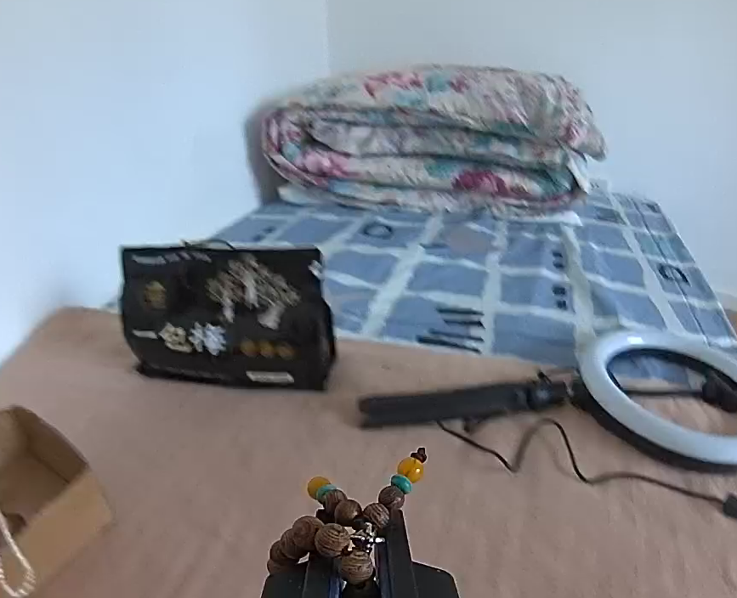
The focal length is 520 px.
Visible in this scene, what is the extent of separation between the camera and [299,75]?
138.2 cm

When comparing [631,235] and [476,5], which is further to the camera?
[476,5]

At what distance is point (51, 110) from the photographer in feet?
2.152

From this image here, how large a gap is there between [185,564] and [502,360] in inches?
15.84

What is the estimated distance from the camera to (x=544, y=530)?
1.193 ft

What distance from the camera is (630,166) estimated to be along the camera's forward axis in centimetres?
139.8

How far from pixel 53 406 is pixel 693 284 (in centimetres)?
103.2

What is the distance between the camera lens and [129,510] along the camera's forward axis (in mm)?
388

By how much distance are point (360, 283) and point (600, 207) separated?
2.588 feet

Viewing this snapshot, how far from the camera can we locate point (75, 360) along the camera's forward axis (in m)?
0.610

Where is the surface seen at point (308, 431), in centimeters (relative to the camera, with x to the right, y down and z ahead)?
(-5.8, 12.5, 48.4)

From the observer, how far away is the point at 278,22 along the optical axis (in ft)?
4.076

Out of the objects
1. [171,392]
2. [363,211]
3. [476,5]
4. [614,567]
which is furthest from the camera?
[476,5]

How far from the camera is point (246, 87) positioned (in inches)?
45.56

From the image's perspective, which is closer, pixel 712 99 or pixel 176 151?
pixel 176 151

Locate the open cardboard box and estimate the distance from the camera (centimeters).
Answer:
(64, 497), 32.2 centimeters

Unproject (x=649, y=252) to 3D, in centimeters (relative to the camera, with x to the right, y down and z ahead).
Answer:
(57.8, -11.6, 97.4)

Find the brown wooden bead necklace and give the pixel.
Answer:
[348,548]

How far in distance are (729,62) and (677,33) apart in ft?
0.577
